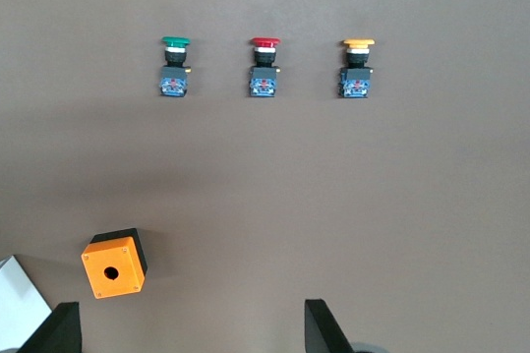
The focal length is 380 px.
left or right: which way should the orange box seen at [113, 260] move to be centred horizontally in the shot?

right

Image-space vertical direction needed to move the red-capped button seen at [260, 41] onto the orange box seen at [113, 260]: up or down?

down

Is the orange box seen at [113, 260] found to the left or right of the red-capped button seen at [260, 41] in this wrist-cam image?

left

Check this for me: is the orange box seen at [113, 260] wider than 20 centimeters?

no

